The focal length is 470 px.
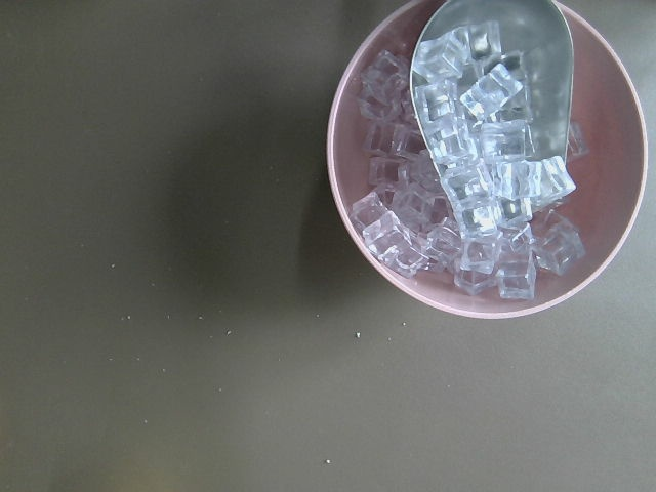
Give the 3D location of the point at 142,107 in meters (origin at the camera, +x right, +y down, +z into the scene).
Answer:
(-0.138, -0.102, 0.352)

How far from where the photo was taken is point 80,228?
0.346 meters

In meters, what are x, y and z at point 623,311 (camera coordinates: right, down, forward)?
(0.249, 0.056, 0.400)

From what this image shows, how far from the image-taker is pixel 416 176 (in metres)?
0.321

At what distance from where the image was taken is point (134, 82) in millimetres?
351

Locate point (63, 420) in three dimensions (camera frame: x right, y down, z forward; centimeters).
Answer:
(-19.3, 12.8, 34.3)

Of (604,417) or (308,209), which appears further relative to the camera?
(604,417)

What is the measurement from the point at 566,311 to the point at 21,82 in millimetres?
457

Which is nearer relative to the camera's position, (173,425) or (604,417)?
(173,425)

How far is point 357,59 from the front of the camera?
0.273 metres

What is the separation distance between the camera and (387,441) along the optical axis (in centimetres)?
37.4

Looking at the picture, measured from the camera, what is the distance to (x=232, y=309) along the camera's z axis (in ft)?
1.180

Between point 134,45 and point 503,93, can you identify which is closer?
point 503,93

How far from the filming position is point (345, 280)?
370 millimetres

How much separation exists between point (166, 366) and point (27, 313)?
106 mm

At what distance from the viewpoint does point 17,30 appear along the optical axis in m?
0.341

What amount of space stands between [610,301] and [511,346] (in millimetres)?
95

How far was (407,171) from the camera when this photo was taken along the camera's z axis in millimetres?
330

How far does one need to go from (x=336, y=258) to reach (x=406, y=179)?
0.276ft

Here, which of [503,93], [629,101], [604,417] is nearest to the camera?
[503,93]

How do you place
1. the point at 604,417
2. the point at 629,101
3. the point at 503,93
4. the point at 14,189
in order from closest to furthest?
the point at 503,93
the point at 629,101
the point at 14,189
the point at 604,417

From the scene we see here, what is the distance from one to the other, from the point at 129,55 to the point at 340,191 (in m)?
0.202

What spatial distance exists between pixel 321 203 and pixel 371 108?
0.268 feet
